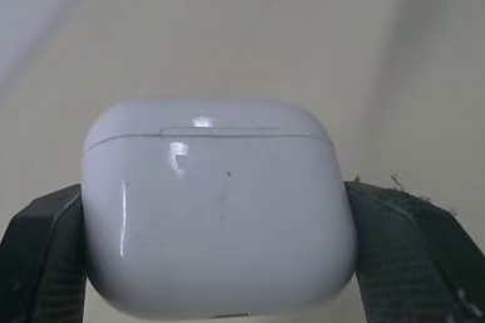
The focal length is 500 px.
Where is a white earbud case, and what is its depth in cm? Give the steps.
Location: (214, 202)
Edge pixels: (84, 210), (349, 210)
Size in the image = 349 - 84 = 265 px
True size ≈ 4.9 cm
Distance = focal length · true size / size in the image = 500 · 4.9 / 265 = 9.2 cm
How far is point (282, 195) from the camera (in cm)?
8.9
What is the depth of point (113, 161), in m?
0.090
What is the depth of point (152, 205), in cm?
8.6
